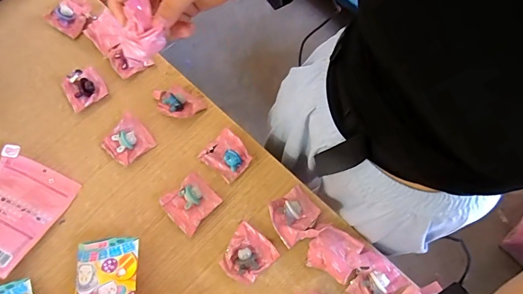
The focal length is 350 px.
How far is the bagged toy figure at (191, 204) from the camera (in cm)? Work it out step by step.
Opposite edges: (207, 184), (172, 221)
True span ≈ 8.2 cm
Span in pixels = sqrt((207 - 172)^2 + (221 - 184)^2) = 51 px
Depth = focal length * true span / span in pixels = 350 * 8.2 / 51 = 56.3 cm
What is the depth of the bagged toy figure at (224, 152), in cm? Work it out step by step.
Opposite edges: (211, 142), (242, 172)
True span ≈ 7.4 cm
Span in pixels = sqrt((242 - 211)^2 + (172 - 142)^2) = 43 px
Depth = focal length * true span / span in pixels = 350 * 7.4 / 43 = 60.2 cm
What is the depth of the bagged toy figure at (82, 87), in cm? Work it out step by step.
Opposite edges: (66, 97), (101, 77)
True span ≈ 7.3 cm
Span in pixels = sqrt((101 - 66)^2 + (97 - 77)^2) = 40 px
Depth = focal length * true span / span in pixels = 350 * 7.3 / 40 = 63.9 cm
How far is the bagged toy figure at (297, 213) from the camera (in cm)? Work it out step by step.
Opposite edges: (284, 194), (312, 237)
True span ≈ 8.1 cm
Span in pixels = sqrt((312 - 284)^2 + (237 - 194)^2) = 51 px
Depth = focal length * true span / span in pixels = 350 * 8.1 / 51 = 55.6 cm
